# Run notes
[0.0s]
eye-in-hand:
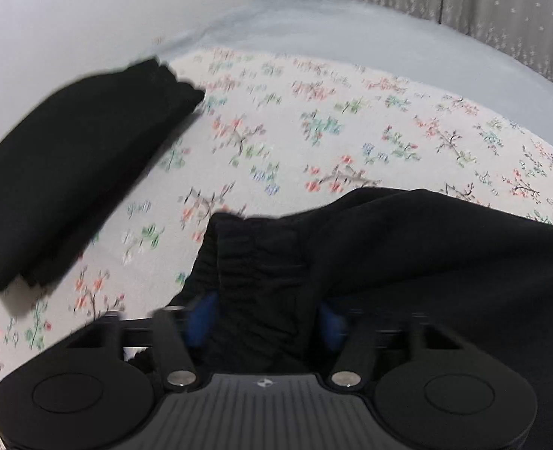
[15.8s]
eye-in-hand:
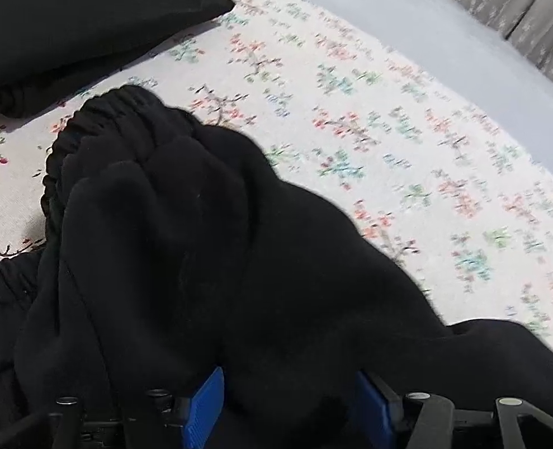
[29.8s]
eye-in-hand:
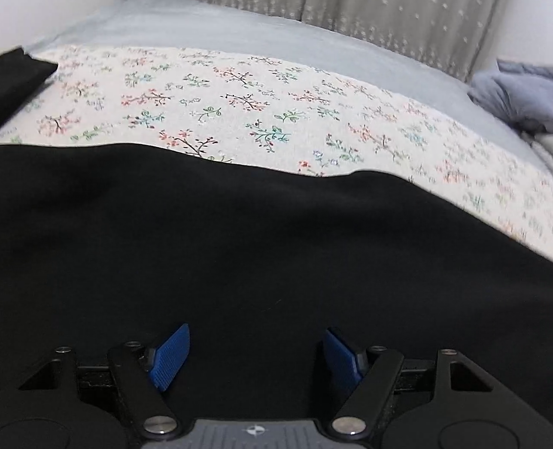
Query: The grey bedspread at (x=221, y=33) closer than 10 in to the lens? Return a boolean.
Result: false
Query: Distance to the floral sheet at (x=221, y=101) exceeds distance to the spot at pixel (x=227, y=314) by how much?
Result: 7.5 in
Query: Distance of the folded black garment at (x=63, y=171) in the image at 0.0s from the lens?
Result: 6.9 in
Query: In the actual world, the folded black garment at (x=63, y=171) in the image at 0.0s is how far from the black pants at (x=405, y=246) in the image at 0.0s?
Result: 9.9 in
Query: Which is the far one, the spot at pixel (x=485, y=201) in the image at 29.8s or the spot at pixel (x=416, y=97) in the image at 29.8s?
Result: the spot at pixel (x=416, y=97) in the image at 29.8s
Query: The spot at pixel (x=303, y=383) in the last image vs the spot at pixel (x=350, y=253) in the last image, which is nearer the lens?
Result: the spot at pixel (x=303, y=383) in the last image
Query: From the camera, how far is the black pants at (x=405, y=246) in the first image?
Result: 5.5 in
